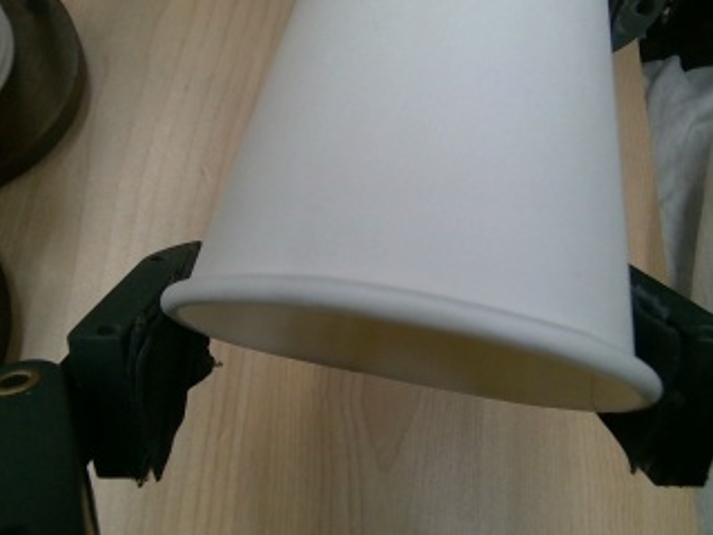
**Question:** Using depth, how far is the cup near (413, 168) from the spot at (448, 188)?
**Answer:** 5 mm

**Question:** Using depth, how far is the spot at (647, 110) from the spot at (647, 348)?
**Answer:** 230 mm

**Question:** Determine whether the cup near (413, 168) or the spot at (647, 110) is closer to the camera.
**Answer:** the cup near (413, 168)

